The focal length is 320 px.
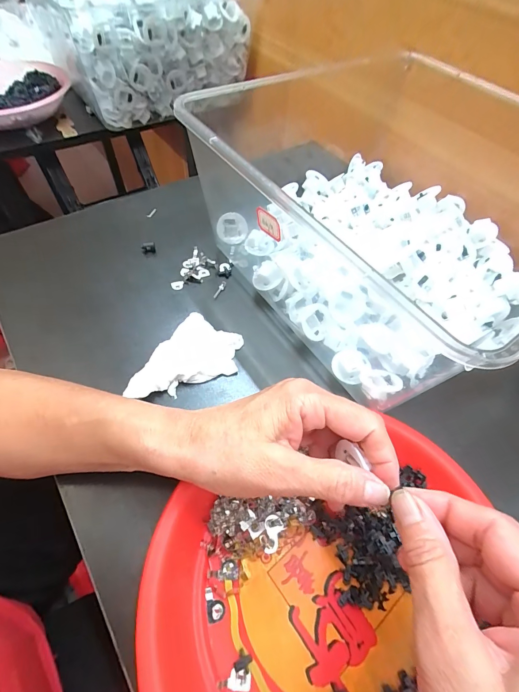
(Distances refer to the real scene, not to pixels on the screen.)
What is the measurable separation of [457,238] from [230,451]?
340 mm

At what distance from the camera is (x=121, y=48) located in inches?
17.50

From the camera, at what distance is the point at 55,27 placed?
0.53 metres

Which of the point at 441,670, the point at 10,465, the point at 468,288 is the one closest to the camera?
the point at 441,670

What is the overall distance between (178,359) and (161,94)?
474 millimetres

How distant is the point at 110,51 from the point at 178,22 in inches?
4.12

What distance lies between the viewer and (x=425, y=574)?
0.13 meters

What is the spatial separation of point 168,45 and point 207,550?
0.62 metres

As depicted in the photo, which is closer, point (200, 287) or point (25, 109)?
point (200, 287)

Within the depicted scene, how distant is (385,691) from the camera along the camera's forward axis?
0.609ft

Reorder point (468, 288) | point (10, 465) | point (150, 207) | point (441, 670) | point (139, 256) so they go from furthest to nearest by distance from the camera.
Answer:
point (150, 207)
point (139, 256)
point (468, 288)
point (10, 465)
point (441, 670)

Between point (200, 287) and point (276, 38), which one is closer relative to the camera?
point (200, 287)

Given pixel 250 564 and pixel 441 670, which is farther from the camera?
pixel 250 564

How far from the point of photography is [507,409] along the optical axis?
34.5 centimetres

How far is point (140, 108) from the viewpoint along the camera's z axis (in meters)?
0.51

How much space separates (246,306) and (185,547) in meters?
0.22

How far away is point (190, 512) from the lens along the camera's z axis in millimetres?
217

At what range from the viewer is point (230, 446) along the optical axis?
17.1cm

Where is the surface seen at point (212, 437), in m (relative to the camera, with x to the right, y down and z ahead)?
(-0.025, 0.049, 0.175)

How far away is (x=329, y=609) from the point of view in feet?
0.67

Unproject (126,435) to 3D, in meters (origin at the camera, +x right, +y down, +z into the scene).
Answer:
(-0.077, 0.052, 0.188)

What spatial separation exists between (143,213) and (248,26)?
1.251 ft

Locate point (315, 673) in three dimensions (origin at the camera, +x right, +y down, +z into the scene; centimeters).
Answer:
(3.3, 18.9, 18.7)
